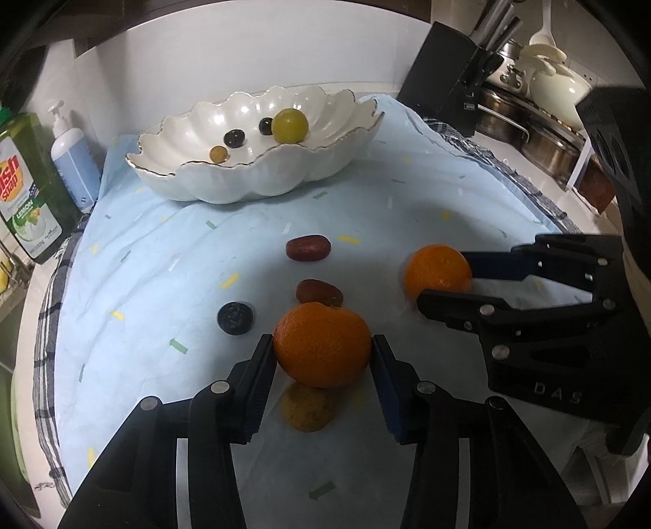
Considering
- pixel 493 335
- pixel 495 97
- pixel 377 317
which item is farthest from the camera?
pixel 495 97

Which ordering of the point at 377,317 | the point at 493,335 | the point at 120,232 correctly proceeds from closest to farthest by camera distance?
1. the point at 493,335
2. the point at 377,317
3. the point at 120,232

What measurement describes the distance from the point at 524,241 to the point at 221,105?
1.457ft

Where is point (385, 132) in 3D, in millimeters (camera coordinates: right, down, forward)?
(97, -224, 334)

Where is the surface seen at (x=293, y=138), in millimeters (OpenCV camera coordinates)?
(-37, -174, 279)

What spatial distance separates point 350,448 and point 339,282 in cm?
10.5

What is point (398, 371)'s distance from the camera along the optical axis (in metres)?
0.084

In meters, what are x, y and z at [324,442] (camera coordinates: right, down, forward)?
(0.001, 0.085, 0.108)

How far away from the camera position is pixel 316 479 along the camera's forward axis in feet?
0.313

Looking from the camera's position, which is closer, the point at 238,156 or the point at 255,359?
the point at 255,359

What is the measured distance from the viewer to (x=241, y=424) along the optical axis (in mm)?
63

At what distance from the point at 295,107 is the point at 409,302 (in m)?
0.330

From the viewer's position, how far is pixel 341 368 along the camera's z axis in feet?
0.329

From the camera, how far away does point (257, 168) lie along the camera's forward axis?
0.156 m

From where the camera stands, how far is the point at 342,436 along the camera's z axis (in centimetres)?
11.0

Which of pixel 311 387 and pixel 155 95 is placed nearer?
pixel 311 387

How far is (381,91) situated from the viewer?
41.9 centimetres

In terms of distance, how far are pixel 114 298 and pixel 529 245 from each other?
0.309 metres

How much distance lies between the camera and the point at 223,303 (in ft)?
0.518

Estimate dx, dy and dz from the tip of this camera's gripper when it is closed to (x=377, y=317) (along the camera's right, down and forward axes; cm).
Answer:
(3.4, -0.9, 2.2)

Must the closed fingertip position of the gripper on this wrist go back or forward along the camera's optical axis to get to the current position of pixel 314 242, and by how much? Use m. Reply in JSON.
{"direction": "forward", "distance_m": 0.045}

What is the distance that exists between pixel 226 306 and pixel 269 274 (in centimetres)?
4.0

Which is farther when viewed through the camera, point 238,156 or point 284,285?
point 238,156

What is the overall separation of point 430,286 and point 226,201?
0.170 metres

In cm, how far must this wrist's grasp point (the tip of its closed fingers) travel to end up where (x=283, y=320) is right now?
3.0

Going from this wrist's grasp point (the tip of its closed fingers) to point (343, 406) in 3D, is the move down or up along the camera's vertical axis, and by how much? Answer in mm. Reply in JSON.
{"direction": "down", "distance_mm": 34}

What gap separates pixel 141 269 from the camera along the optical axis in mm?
172
